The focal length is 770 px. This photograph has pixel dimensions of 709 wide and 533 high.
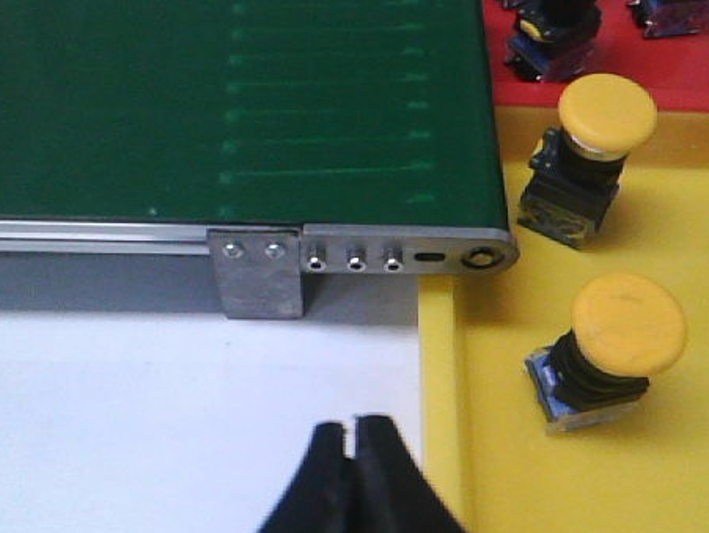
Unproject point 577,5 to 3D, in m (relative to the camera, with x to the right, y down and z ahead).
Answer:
(0.104, -0.121, 0.363)

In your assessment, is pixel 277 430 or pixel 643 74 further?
pixel 643 74

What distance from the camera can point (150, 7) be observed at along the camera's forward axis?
329mm

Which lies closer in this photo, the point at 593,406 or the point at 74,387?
the point at 593,406

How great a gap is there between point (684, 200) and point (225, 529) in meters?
0.260

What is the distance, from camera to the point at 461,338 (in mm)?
321

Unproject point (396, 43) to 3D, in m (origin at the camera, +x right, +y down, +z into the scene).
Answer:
(0.018, -0.094, 0.326)

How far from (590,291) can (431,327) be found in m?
0.067

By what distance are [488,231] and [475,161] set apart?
1.28 inches

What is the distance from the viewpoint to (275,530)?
0.083 meters

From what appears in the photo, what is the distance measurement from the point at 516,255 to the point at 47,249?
0.568 feet

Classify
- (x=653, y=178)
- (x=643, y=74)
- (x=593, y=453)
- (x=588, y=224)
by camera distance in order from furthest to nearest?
1. (x=643, y=74)
2. (x=653, y=178)
3. (x=588, y=224)
4. (x=593, y=453)

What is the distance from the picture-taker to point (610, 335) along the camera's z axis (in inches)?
10.06

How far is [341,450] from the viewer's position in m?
0.102

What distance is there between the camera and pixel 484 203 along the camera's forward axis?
288 mm

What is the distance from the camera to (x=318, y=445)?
0.104 metres

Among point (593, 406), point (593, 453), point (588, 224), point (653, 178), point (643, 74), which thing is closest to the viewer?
point (593, 406)

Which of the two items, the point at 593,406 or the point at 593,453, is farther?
the point at 593,453

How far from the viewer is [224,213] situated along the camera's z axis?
0.925 feet

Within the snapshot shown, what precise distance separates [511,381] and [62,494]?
0.604 feet

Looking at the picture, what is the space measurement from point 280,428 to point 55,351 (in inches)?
3.97

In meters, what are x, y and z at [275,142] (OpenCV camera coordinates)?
(-0.030, -0.048, 0.299)

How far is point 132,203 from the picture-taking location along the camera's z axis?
0.925 ft
